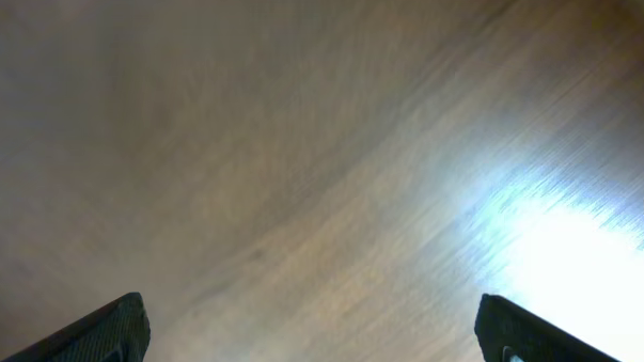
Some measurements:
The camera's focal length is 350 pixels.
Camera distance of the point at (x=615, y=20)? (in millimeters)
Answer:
Roughly 290 millimeters.
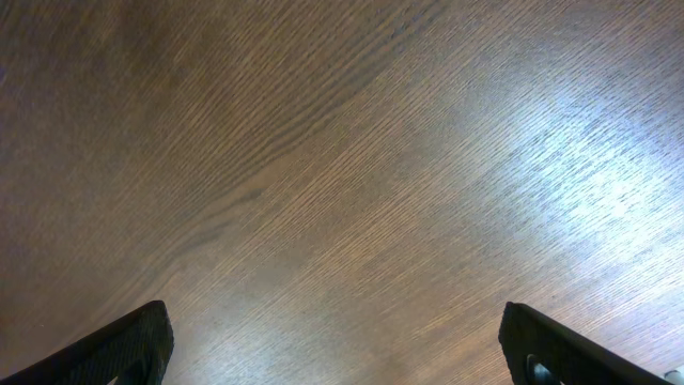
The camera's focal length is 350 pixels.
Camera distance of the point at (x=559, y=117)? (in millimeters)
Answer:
Roughly 224 millimeters.
